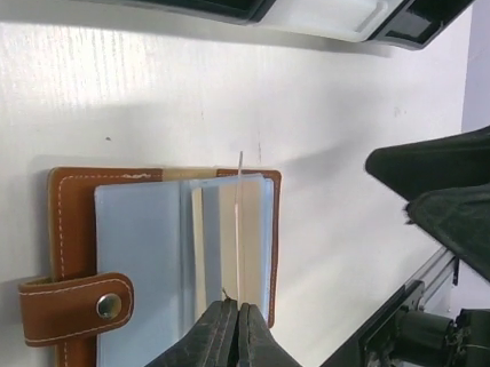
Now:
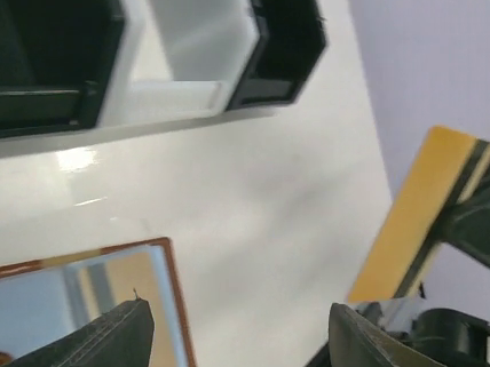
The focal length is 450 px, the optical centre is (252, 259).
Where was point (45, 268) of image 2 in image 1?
[165, 180]
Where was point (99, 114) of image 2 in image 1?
[271, 6]
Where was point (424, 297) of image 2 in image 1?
[455, 284]
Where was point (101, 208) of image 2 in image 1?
[225, 122]
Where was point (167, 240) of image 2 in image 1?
[278, 175]
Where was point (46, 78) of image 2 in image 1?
out of view
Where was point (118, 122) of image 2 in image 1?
[278, 22]
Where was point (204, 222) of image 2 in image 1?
[309, 162]
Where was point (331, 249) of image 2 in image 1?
[399, 217]
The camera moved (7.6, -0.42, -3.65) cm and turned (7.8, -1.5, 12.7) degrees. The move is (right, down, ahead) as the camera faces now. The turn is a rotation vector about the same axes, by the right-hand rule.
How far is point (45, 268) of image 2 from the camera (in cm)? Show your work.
Same point in image 1: (165, 180)
Lens distortion: small
Corrected for the turn = (165, 180) rotated by (-7.8, 1.5, -12.7) degrees = (170, 261)
Disparity in x = 170 - 45 = 125 px
Pixels from centre = 170 - 252 = -82 px
Depth = (focal length × move right - pixels from centre × move ahead) / disparity = (450 × 7.6 - (-82) × (-3.65)) / 125 = (3420 - 299.3) / 125 = 3120.7 / 125 = 25.0 cm
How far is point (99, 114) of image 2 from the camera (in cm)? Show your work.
Same point in image 1: (271, 6)
Lens distortion: small
Corrected for the turn = (271, 6) rotated by (-7.8, 1.5, -12.7) degrees = (235, 82)
Disparity in x = 235 - 99 = 136 px
Pixels from centre = 235 - 252 = -17 px
Depth = (focal length × move right - pixels from centre × move ahead) / disparity = (450 × 7.6 - (-17) × (-3.65)) / 136 = (3420 - 62.05) / 136 = 3357.95 / 136 = 24.7 cm
